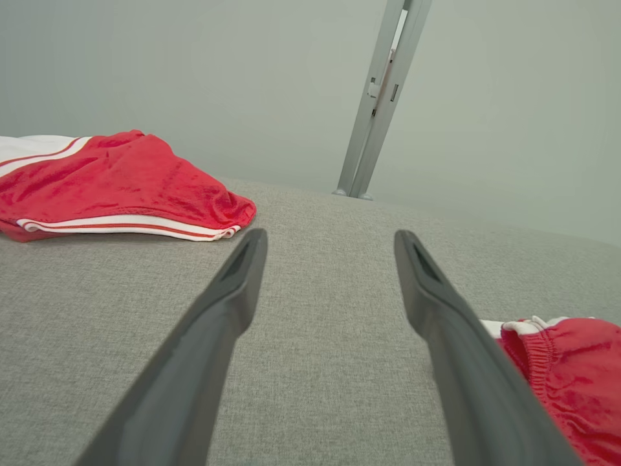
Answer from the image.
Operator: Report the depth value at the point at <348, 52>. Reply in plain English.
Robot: The camera sees the point at <348, 52> at a depth of 60.5 centimetres.
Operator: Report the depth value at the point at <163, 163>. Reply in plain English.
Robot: The camera sees the point at <163, 163> at a depth of 29.6 centimetres.
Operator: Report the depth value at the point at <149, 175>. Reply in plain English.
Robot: The camera sees the point at <149, 175> at a depth of 28.9 centimetres.
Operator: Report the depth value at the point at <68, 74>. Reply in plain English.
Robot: The camera sees the point at <68, 74> at a depth of 61.3 centimetres.
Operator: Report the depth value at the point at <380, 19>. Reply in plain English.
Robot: The camera sees the point at <380, 19> at a depth of 57.4 centimetres.
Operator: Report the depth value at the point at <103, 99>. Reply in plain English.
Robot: The camera sees the point at <103, 99> at a depth of 64.2 centimetres.
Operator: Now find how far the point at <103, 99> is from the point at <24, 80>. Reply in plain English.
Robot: The point at <103, 99> lies at a distance from the point at <24, 80> of about 15.3 centimetres.
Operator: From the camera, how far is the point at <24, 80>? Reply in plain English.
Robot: The camera's distance to the point at <24, 80> comes out to 61.5 centimetres.
